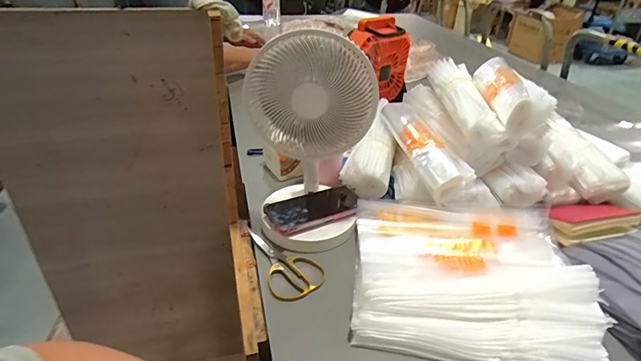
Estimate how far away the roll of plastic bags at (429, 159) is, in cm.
80.4
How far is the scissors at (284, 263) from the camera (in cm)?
65.0
